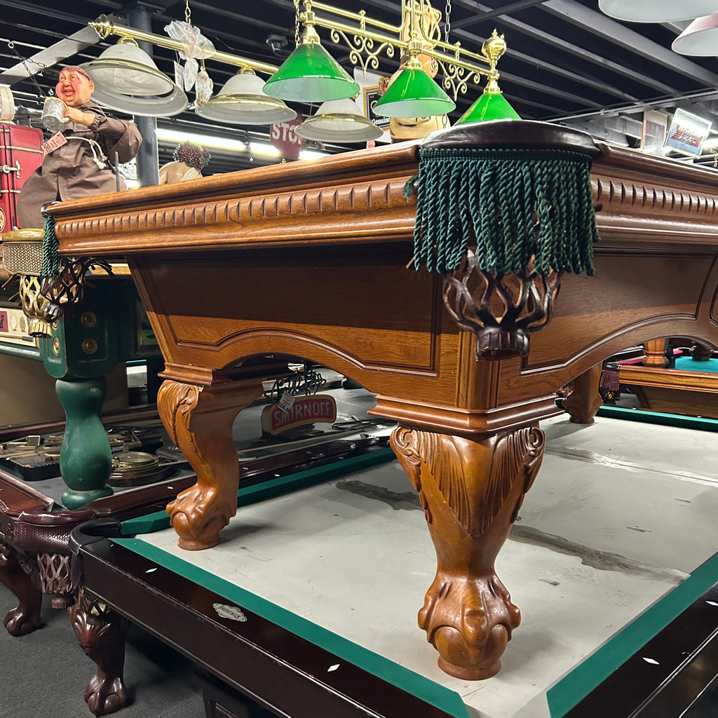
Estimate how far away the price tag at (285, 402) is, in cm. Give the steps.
Endpoints: (290, 393), (282, 411)
Real size ~ 7.2 cm
Size in pixels = sqrt((290 - 282)**2 + (411 - 393)**2) = 20 px
Focal length ~ 640 px
Distance from the camera = focal length * real size / size in pixels = 640 * 7.2 / 20 = 230.4 cm
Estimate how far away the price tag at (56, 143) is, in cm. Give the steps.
Endpoints: (43, 153), (65, 137)
Real size ~ 7.9 cm
Size in pixels = sqrt((65 - 43)**2 + (153 - 137)**2) = 27 px
Distance from the camera = focal length * real size / size in pixels = 640 * 7.9 / 27 = 187.3 cm
